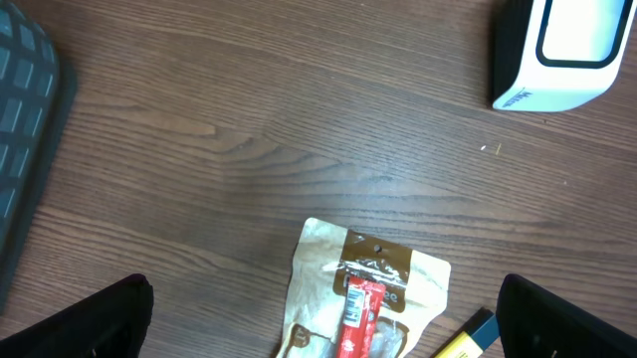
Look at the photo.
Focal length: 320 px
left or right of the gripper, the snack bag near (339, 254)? Right.
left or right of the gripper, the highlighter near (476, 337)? Right.
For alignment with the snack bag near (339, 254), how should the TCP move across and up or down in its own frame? 1.9 cm to the right; 13.3 cm down.
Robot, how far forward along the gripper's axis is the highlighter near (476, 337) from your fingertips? 14.4 cm.
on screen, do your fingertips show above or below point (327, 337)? Above.
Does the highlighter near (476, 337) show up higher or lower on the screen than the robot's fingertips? Lower.
